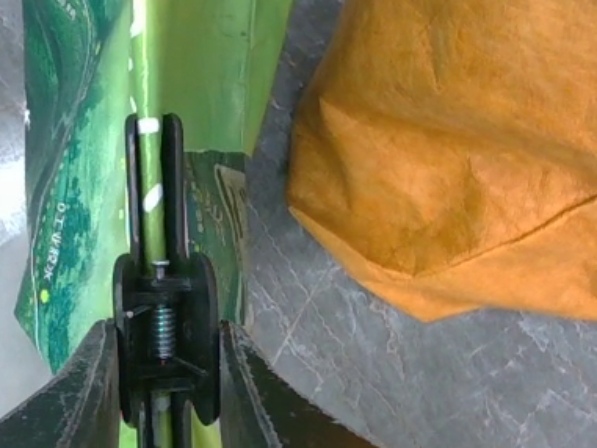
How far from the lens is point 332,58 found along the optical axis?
0.29 meters

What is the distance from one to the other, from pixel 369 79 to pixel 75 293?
13.8 centimetres

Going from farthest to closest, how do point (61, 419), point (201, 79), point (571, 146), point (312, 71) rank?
point (312, 71) > point (571, 146) > point (201, 79) > point (61, 419)

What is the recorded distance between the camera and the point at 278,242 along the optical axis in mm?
365

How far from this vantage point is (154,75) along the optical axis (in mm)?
156

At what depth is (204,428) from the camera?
15.7 cm

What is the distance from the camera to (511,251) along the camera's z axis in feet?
0.99

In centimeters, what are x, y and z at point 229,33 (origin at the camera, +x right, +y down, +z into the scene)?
(-2.1, -5.6, 20.2)

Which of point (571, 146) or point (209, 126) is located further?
point (571, 146)

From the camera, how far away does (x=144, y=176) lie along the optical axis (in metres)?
0.15

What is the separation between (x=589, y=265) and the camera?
0.31 metres

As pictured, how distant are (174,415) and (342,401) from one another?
0.761ft

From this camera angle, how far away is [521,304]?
333 millimetres

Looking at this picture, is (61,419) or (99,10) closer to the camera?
(61,419)

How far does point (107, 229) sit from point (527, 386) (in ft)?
0.88

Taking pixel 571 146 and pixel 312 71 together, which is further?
pixel 312 71

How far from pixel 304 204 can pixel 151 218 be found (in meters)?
0.20

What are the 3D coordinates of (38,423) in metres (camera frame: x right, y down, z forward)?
(-0.035, 0.027, 0.084)

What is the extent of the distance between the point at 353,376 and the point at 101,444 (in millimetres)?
287

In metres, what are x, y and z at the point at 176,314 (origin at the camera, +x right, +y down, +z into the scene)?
(-0.027, 0.020, 0.145)

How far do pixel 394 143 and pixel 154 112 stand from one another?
0.16 metres

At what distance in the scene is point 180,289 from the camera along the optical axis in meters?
0.14

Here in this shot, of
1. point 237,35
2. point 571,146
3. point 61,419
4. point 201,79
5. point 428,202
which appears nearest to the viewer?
point 61,419
